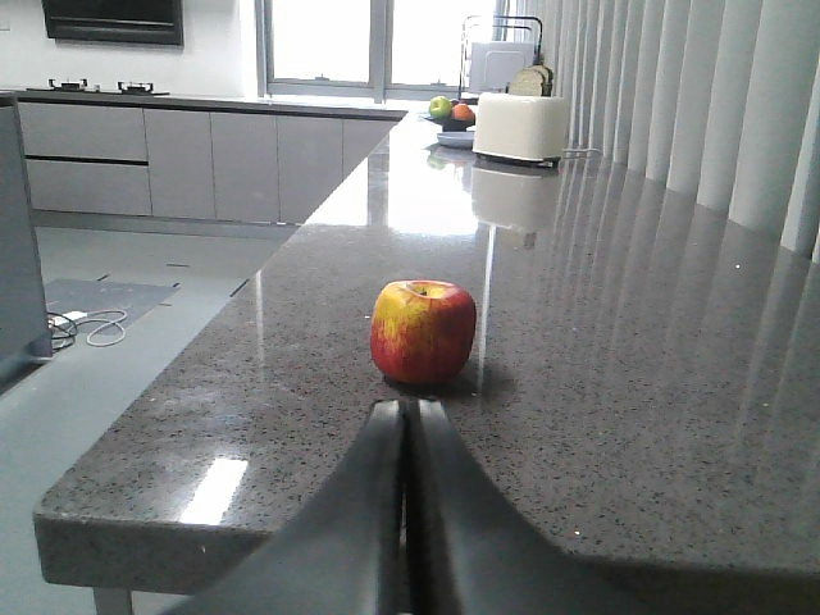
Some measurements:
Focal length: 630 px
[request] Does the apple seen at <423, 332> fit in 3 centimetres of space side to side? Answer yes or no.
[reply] no
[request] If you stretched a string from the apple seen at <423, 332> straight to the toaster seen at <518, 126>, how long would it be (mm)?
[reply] Around 1319 millimetres, point to point.
